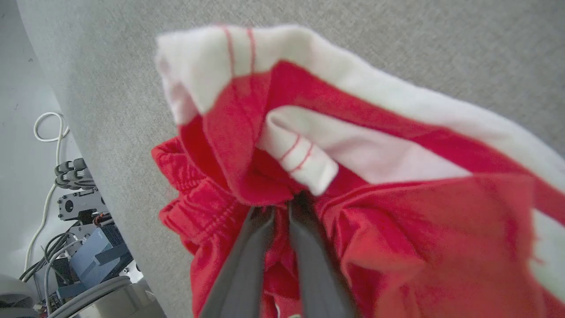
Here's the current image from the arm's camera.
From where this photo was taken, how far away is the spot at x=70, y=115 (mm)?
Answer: 164
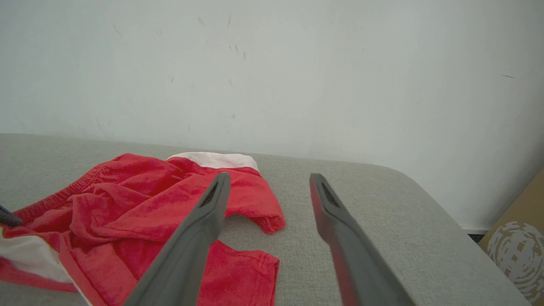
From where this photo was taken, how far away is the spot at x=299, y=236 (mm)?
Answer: 266
